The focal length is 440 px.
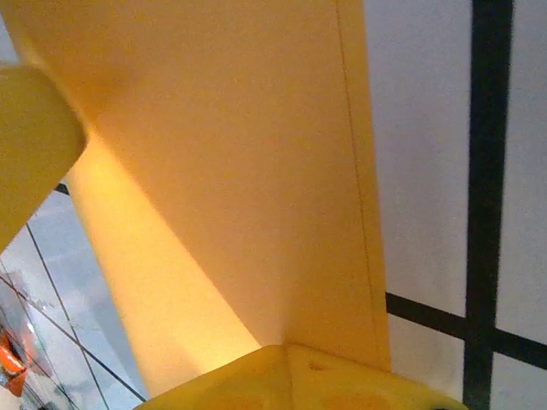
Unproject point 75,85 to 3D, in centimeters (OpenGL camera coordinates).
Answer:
(-4.6, 2.8, -10.1)

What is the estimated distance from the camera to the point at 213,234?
0.089 m

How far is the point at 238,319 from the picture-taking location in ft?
0.317

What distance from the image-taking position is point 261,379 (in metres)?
0.073

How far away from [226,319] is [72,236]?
84 millimetres

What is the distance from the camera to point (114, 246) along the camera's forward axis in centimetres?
12.5

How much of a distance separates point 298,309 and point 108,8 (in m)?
0.065

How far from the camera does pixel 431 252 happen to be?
56mm

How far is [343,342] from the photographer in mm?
77

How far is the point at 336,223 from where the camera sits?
0.065m

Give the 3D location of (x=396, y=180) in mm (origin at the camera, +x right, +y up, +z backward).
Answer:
(16, 3, -55)

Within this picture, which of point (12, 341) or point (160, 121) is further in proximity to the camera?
point (12, 341)

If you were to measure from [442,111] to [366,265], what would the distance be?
0.027 m

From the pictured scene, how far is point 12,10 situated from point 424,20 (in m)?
0.104

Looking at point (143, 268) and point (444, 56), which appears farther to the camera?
point (143, 268)

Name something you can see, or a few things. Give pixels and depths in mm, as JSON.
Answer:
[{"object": "sheet", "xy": [231, 133], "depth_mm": 72}]

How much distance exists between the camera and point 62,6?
90 millimetres

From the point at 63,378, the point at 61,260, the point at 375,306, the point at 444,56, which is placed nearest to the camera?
the point at 444,56
